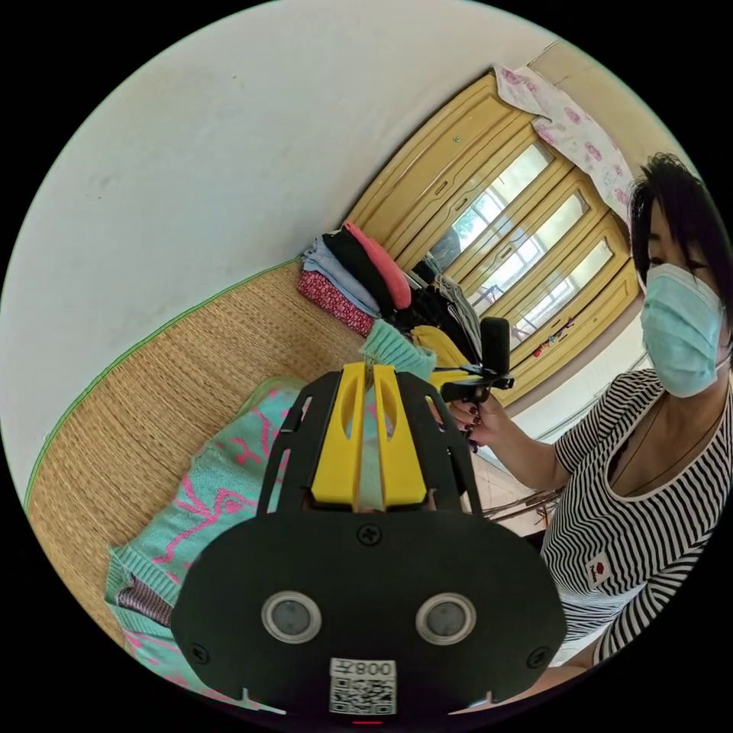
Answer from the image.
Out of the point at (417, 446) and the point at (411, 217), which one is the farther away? The farther one is the point at (411, 217).
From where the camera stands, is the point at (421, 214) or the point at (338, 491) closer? The point at (338, 491), by the look of it.
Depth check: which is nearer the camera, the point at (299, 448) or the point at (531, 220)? The point at (299, 448) is closer.
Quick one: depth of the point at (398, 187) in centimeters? About 70 centimetres.
